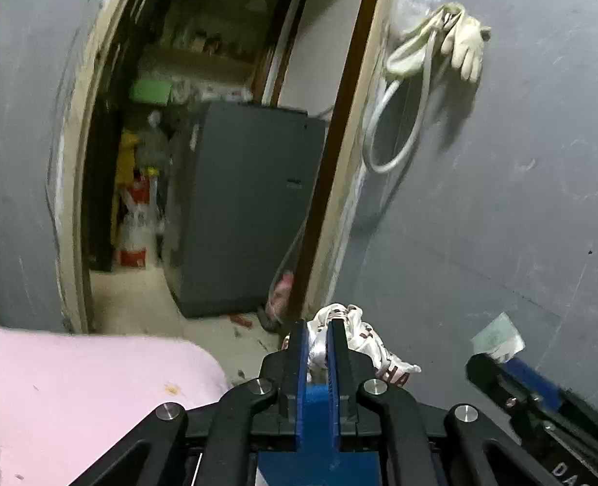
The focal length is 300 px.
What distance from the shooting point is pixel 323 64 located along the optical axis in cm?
125.3

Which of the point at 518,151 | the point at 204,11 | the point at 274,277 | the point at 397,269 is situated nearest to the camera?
the point at 518,151

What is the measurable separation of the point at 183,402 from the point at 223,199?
2.905 feet

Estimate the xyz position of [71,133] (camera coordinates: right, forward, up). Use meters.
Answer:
(-0.471, 0.448, 0.228)

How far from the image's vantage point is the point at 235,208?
106.2 centimetres

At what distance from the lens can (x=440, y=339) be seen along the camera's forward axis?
65.4 cm

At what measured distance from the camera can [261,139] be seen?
1022 millimetres

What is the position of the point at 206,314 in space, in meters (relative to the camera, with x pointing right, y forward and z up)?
(-0.388, 1.176, -0.296)

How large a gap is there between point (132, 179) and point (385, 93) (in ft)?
4.191

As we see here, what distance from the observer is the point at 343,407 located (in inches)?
2.75

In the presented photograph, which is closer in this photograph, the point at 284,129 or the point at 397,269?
the point at 397,269

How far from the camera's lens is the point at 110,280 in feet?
4.086

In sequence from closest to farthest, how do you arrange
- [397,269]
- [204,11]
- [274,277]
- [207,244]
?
[397,269]
[207,244]
[274,277]
[204,11]

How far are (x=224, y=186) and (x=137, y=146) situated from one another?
0.733 meters

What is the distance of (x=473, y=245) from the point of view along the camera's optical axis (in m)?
0.598

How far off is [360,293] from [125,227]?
3.934 feet

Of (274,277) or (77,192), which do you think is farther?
(274,277)

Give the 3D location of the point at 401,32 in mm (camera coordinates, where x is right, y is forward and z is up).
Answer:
(265, 619, 571)

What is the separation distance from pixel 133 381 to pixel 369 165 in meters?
0.653

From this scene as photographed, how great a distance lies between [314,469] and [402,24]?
1.048 metres

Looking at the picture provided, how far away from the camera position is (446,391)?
2.008 feet

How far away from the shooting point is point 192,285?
109.0cm
